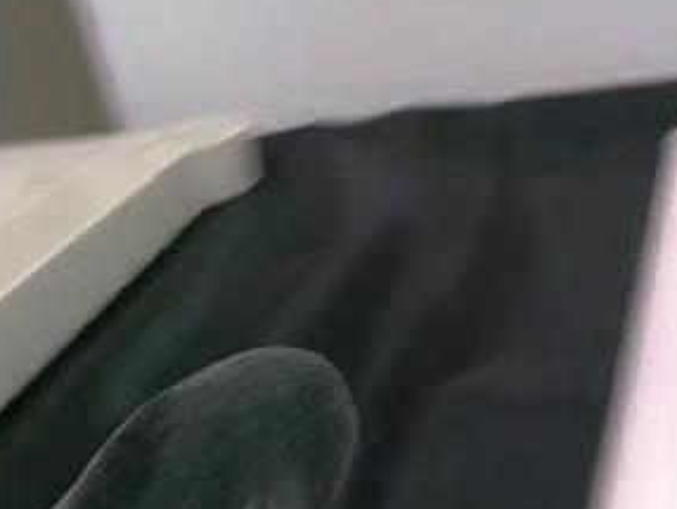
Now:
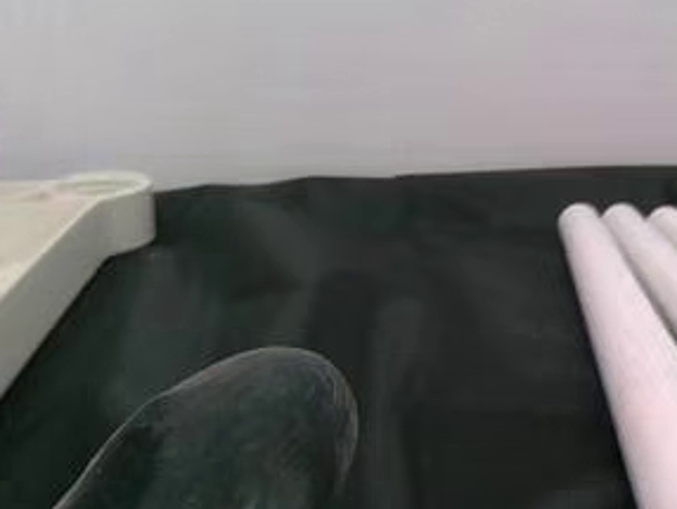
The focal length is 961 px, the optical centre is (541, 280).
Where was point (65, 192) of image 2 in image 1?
[162, 144]
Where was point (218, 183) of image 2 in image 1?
[327, 120]
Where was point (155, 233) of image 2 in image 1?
[260, 176]
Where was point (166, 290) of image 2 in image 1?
[233, 246]
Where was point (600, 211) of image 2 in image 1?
out of view
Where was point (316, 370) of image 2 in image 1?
on the gripper
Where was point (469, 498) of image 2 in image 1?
out of view
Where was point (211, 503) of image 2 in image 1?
on the gripper
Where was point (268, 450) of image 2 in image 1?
on the gripper
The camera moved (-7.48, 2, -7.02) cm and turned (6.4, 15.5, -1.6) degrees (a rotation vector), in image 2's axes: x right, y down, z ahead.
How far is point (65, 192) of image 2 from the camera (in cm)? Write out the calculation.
Match in image 1: (162, 144)
Lens distortion: small
Corrected for the turn = (162, 144) rotated by (-6.4, -15.5, 1.6) degrees = (-174, 224)
Parallax in x = -174 - 65 = -239 px
Pixels from centre = -174 - 541 = -715 px
Depth = (focal length * move right - pixels from centre * move ahead) / parallax = (961 * (-7.48) - (-715) * (-7.02)) / (-239) = (-7188.28 - 5019.3) / (-239) = -12207.58 / (-239) = 51.1 cm
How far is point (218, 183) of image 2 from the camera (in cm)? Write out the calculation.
Match in image 1: (327, 120)
Lens distortion: small
Corrected for the turn = (327, 120) rotated by (-6.4, -15.5, 1.6) degrees = (38, 208)
Parallax in x = 38 - 218 = -180 px
Pixels from centre = 38 - 541 = -503 px
Depth = (focal length * move right - pixels from centre * move ahead) / parallax = (961 * (-7.48) - (-503) * (-7.02)) / (-180) = (-7188.28 - 3531.06) / (-180) = -10719.34 / (-180) = 59.6 cm
